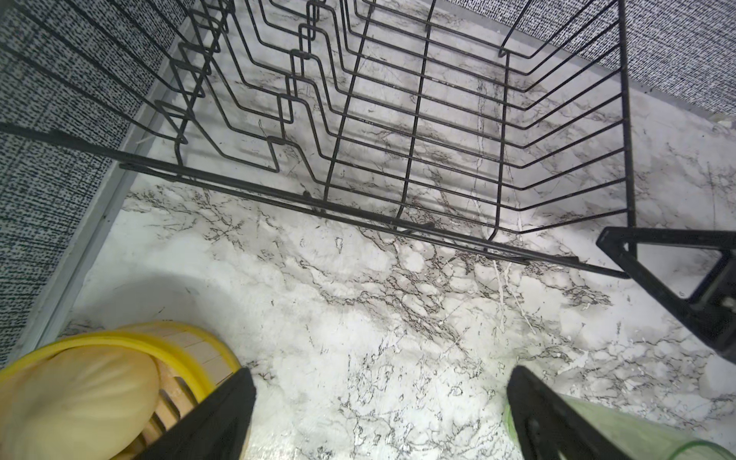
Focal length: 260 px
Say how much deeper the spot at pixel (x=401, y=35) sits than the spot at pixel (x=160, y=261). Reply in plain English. 9.0 cm farther.
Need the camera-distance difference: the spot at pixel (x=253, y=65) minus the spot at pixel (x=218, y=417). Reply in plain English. Looks like 20.9 cm.
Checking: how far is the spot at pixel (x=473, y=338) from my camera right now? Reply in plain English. It's about 27.6 cm away.
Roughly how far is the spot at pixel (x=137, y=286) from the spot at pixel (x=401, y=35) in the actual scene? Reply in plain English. 38.9 cm
